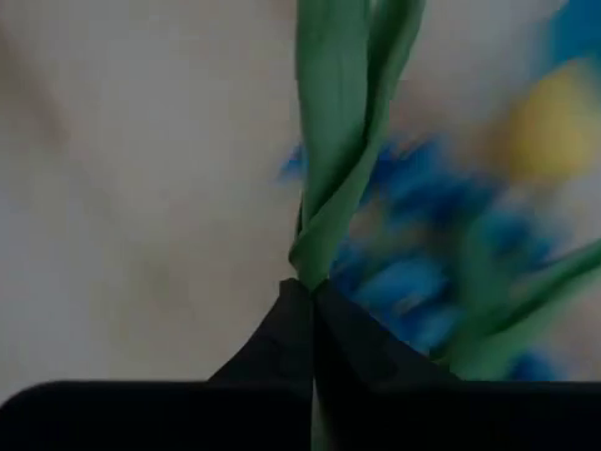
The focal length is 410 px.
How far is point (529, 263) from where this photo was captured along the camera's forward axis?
0.602 feet

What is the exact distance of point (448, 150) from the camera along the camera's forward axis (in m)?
0.20

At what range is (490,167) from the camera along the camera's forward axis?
0.658ft

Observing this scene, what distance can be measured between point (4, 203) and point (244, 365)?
16.5 centimetres

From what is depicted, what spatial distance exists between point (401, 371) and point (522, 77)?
194 millimetres

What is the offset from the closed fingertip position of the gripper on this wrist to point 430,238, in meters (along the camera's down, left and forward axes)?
(-0.013, -0.052, 0.067)

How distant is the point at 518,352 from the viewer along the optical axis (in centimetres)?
18.0

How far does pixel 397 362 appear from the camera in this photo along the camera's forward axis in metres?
0.06

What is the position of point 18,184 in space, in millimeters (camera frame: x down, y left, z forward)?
(-18, 125, 170)

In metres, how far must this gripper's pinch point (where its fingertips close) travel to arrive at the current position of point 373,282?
0.07

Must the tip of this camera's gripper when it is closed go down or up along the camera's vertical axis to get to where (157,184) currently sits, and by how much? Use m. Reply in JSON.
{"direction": "up", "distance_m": 0.037}

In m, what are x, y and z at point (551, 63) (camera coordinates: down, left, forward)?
(-0.079, -0.122, 0.205)

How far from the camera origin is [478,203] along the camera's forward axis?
0.584 feet

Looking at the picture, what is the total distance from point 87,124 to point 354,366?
0.544 ft

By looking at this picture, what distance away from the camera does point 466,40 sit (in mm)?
200

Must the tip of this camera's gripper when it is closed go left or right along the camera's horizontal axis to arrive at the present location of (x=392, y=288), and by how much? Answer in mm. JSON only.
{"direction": "right", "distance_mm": 35}

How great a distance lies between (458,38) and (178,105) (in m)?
0.14

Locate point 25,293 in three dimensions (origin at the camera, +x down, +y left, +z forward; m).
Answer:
(0.030, 0.122, 0.170)

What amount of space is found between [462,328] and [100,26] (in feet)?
0.67

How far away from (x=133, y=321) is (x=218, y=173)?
3.02 inches

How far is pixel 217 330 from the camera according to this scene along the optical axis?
0.597 feet

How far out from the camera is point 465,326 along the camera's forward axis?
0.17 meters
